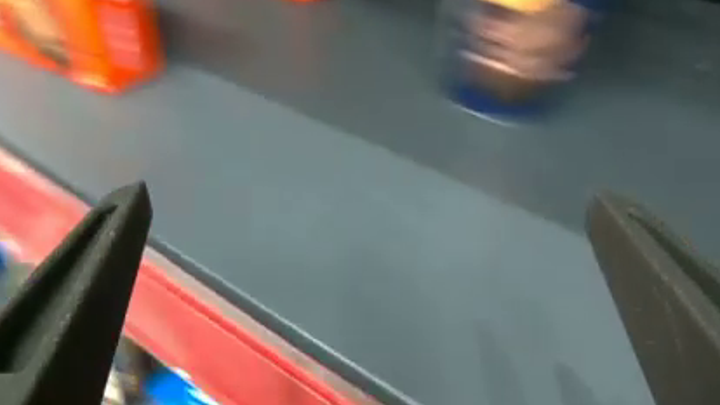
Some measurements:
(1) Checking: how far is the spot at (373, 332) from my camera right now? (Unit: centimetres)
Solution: 24.9 cm
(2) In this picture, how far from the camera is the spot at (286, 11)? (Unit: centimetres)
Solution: 45.1 cm
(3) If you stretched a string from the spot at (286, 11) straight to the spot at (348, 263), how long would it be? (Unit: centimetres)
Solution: 25.6 cm
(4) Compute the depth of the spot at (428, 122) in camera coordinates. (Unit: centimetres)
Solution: 35.6 cm
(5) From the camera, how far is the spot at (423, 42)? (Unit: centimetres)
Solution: 42.1 cm
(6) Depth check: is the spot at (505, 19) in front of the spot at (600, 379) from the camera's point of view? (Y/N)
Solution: N
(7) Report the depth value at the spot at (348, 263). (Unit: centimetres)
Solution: 27.4 cm
